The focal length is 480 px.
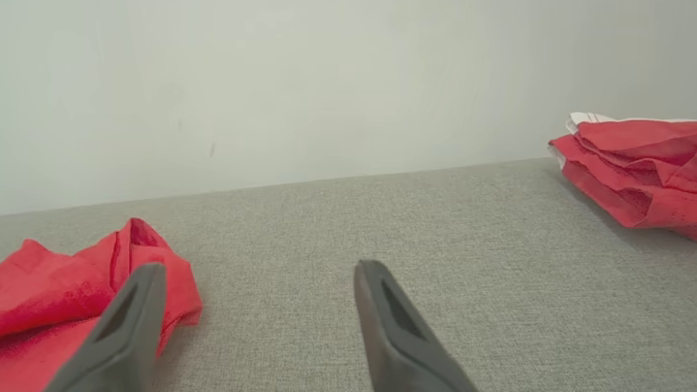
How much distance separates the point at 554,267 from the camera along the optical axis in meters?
0.29

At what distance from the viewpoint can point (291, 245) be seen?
0.33m

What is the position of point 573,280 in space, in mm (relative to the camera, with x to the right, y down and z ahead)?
(125, 48, 278)

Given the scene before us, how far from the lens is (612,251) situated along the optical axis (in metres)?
0.30

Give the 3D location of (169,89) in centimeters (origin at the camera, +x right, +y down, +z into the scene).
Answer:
(-21.2, -12.7, 55.8)

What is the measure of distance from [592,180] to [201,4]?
0.42 meters

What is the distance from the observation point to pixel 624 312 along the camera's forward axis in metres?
0.25

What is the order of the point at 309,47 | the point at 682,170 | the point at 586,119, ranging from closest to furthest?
the point at 682,170, the point at 586,119, the point at 309,47

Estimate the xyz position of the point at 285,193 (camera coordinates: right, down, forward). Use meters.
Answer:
(-0.056, -0.003, 0.427)

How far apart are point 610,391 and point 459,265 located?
0.348 feet

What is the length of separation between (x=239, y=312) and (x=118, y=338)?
187 millimetres

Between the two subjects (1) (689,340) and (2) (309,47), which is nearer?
(1) (689,340)

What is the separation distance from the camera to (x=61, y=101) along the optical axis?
550mm

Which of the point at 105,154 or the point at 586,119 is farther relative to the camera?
the point at 105,154

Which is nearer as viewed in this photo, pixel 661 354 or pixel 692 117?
pixel 661 354

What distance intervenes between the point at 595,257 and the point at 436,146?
12.80 inches

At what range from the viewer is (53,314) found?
215mm

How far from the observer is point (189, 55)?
547mm

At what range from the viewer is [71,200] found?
0.59 metres

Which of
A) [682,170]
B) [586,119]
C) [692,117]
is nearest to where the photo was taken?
[682,170]

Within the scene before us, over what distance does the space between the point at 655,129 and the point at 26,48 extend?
62.3cm

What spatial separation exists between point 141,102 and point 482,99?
1.319ft

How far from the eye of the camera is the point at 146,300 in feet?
0.30
